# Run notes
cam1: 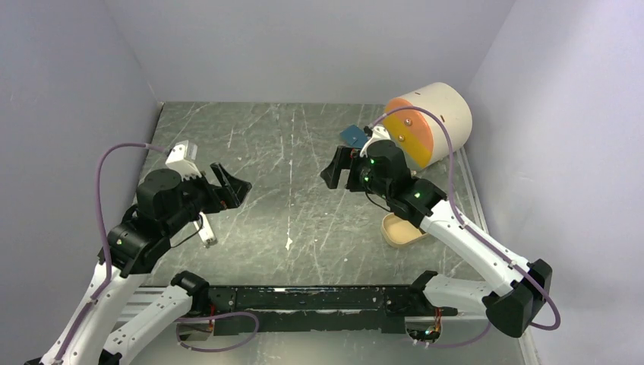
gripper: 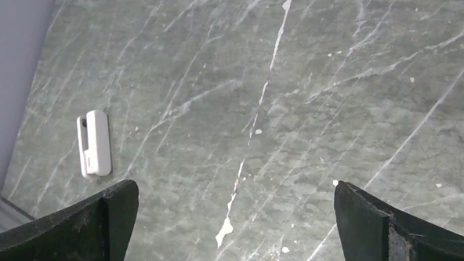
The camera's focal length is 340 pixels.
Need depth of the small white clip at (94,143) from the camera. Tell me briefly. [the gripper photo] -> Estimated at 0.515 meters.
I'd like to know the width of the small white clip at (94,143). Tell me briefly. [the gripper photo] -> Maybe 0.048 meters.
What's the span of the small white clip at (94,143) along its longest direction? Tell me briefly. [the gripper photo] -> around 0.100 meters
